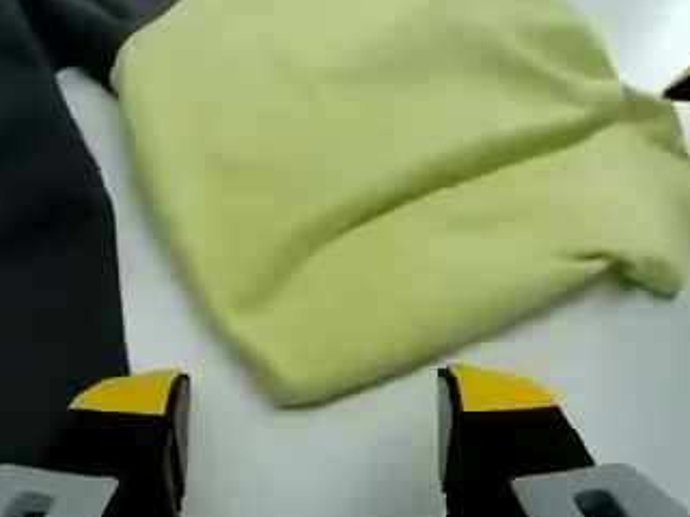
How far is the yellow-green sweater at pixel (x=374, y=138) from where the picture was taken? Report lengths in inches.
7.8 inches.
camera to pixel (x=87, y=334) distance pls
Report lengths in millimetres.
126 millimetres.
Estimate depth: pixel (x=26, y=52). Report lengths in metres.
0.148 metres.
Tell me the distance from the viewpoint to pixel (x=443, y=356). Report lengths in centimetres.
15.9 centimetres.
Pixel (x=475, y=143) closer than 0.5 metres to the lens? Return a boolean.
True
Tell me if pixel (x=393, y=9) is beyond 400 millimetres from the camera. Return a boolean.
False
